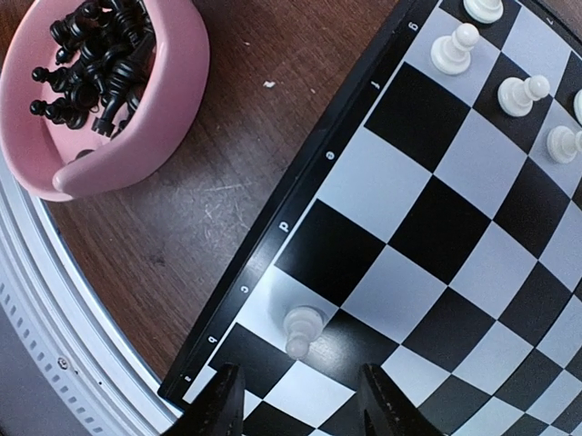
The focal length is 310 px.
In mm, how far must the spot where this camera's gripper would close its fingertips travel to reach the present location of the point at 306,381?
38

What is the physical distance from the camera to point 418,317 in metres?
0.114

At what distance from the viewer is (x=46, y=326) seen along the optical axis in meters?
0.167

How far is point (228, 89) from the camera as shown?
0.130 meters

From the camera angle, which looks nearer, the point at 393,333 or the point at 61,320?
the point at 393,333

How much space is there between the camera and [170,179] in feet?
0.459

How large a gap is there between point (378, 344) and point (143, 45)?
166mm

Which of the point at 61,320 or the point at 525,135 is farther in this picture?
the point at 61,320

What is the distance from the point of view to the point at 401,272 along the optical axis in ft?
0.370

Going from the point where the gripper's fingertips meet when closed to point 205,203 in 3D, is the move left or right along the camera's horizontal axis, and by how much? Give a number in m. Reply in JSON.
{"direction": "left", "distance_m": 0.043}

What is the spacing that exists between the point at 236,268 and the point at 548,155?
0.141 meters

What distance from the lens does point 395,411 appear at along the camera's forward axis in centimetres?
6.3

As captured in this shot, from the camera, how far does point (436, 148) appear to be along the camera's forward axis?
105mm

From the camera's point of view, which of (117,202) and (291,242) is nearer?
(291,242)

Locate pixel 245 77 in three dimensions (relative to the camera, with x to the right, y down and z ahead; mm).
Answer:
(-22, -62, 129)

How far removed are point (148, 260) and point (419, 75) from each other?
15.2 centimetres

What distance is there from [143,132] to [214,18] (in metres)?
0.073

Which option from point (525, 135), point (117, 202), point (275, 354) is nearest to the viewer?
point (525, 135)

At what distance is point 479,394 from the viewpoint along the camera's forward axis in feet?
0.373

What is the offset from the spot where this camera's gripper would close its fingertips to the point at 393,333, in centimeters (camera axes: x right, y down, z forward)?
(3.8, -0.6, 2.4)

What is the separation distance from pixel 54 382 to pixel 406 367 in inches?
10.53

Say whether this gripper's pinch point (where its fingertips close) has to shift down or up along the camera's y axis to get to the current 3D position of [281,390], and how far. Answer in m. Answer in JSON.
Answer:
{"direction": "down", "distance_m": 0.027}

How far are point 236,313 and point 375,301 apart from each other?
58 millimetres

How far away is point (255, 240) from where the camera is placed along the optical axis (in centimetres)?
12.0

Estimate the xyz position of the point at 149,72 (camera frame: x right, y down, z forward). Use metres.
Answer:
(-0.066, -0.064, 0.118)

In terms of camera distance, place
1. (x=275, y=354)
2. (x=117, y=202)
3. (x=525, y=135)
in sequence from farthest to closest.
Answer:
(x=117, y=202), (x=275, y=354), (x=525, y=135)

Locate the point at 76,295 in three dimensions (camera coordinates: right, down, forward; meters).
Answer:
(-0.141, 0.052, 0.160)
